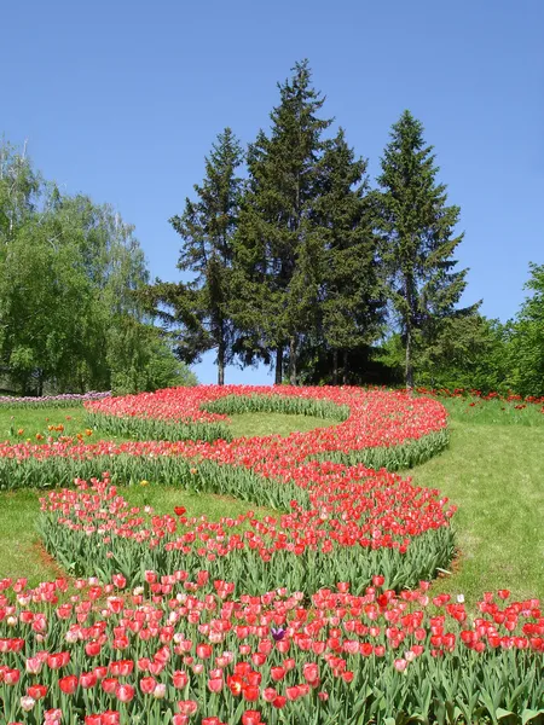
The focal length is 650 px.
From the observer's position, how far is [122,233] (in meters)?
45.2

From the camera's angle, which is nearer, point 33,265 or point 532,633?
point 532,633

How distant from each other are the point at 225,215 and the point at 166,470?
2344 centimetres

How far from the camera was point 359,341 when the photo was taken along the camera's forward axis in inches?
1121

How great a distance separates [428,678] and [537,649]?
83 cm

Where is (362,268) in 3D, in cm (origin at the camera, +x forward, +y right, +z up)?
(2952, 410, 427)

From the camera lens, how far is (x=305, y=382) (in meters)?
32.7

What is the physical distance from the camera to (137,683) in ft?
11.7

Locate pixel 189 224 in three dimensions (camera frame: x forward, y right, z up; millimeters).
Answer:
(32188, -4113, 6875)

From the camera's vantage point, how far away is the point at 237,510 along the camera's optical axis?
8719 millimetres

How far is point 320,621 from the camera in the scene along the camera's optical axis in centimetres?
420

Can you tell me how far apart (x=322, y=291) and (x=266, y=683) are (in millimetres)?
26802

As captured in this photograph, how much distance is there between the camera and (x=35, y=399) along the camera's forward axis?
24453 mm

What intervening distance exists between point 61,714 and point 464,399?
61.0 ft

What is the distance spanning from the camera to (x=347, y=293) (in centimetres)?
2986

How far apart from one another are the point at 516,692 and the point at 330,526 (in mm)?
3592

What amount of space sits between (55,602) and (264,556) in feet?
5.99

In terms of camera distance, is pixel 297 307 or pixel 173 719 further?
pixel 297 307

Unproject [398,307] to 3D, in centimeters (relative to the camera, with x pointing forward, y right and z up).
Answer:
(2884, 562, 245)

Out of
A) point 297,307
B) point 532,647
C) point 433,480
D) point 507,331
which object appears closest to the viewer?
point 532,647

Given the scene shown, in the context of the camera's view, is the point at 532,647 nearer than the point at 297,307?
Yes

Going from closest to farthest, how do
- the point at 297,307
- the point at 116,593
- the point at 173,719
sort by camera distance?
1. the point at 173,719
2. the point at 116,593
3. the point at 297,307

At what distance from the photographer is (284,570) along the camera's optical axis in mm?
5773
